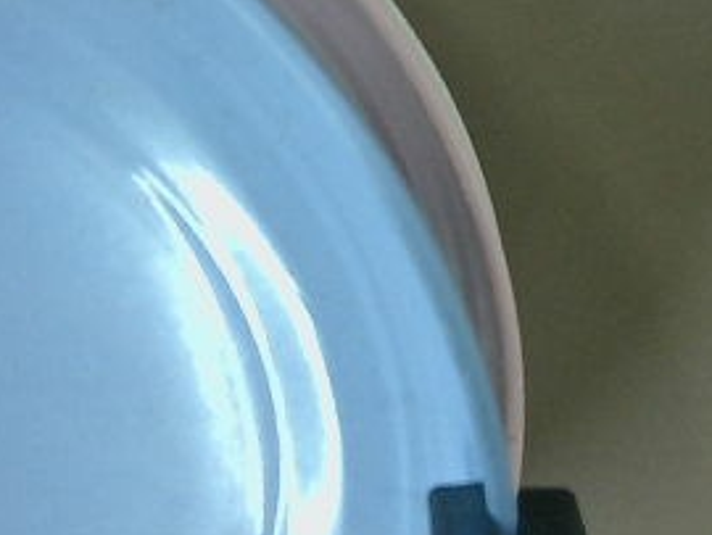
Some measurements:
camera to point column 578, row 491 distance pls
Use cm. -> roughly 23.2 cm
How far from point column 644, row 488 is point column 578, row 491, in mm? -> roughly 12 mm
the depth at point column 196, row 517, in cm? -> roughly 21.0 cm
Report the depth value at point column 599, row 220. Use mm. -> roughly 212 mm
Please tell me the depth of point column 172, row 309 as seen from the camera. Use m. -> roughly 0.201 m
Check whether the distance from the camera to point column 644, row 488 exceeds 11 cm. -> yes
